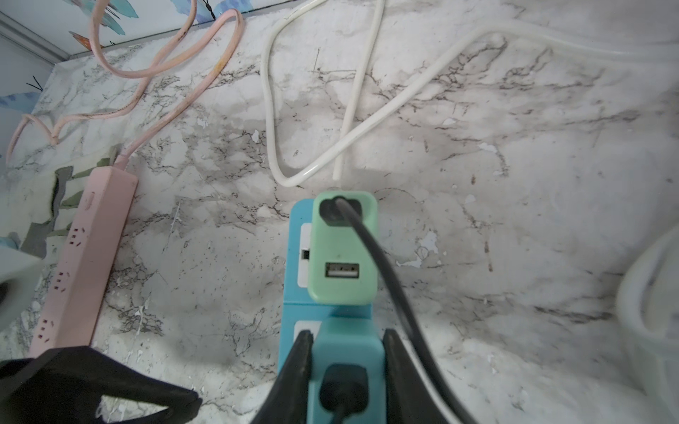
which one closer to camera, the pink power strip near (85, 257) or the teal adapter near (347, 352)? The teal adapter.
which one closer to camera, the spot at (274, 182) or the spot at (479, 334)? The spot at (479, 334).
which one closer to camera, the spot at (466, 306) or the spot at (154, 87)? The spot at (466, 306).
which one closer to camera, the spot at (254, 139) or the spot at (482, 171)? The spot at (482, 171).
Estimate how far from the lens the spot at (406, 388) is. No need to be exact. 7 cm.
